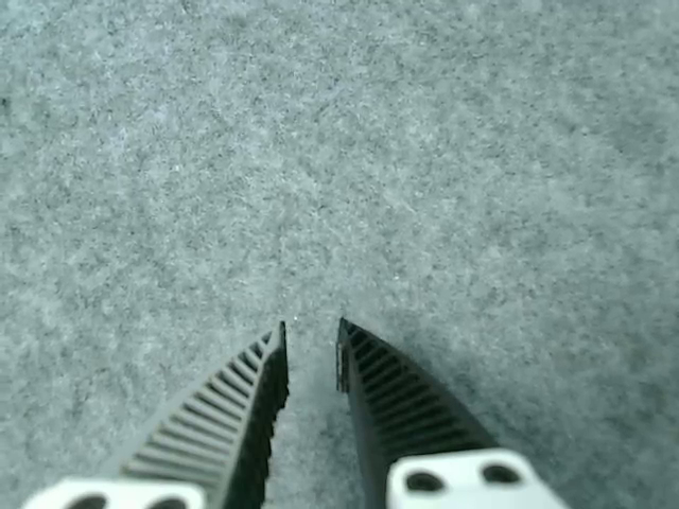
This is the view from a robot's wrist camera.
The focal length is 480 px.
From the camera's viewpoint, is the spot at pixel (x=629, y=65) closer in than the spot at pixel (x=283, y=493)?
Nope.

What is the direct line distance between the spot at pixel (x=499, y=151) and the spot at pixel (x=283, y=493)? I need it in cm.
It's about 14.1 cm.

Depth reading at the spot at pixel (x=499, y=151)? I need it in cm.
It's 17.9 cm away.

